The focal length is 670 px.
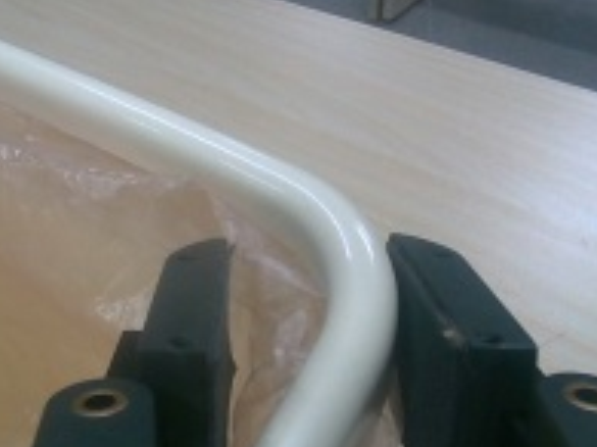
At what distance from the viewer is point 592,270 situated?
298mm

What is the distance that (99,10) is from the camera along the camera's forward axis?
1.566 feet

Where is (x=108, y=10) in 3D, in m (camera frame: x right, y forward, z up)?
(-0.138, 0.477, 0.154)

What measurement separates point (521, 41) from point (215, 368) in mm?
1862

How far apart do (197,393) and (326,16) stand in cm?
43.1

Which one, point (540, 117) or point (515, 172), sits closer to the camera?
point (515, 172)

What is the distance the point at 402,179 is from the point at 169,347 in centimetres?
28.2

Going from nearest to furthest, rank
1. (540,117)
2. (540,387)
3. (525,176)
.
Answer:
(540,387)
(525,176)
(540,117)

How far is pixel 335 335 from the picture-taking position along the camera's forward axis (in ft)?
0.288

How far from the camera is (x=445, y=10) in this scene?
188.9cm

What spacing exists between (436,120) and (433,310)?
31.1 cm

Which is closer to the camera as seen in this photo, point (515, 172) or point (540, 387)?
point (540, 387)

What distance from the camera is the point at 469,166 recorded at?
35.0 centimetres

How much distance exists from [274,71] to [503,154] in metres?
0.148

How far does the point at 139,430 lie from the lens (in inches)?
2.45

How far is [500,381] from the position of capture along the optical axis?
0.244ft

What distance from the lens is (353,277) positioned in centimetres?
9.4

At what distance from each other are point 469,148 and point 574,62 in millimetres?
1506

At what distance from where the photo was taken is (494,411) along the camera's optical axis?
0.075 m

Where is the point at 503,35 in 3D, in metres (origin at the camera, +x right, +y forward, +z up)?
(0.532, 1.798, 0.491)

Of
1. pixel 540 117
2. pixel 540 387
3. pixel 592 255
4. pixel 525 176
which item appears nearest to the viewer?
pixel 540 387

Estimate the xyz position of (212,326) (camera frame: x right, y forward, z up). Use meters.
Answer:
(-0.010, 0.077, -0.012)

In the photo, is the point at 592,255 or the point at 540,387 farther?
the point at 592,255
